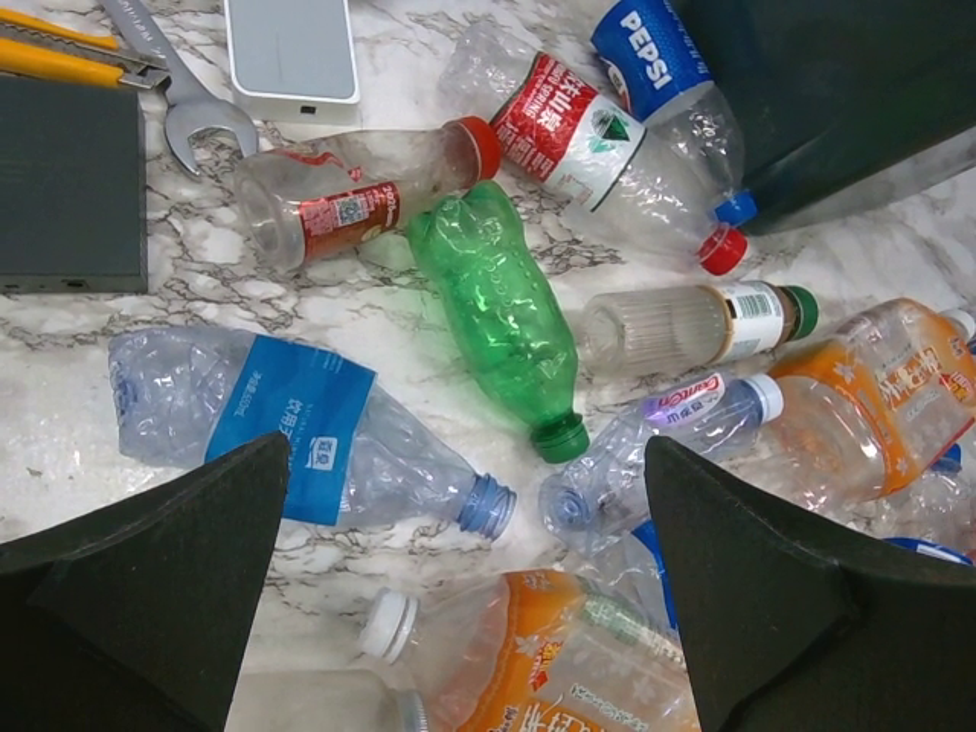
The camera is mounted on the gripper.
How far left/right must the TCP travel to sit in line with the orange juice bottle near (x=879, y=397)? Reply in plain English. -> That's 256 millimeters to the right.
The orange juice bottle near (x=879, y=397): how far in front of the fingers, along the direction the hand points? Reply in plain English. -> It's 152 millimeters.
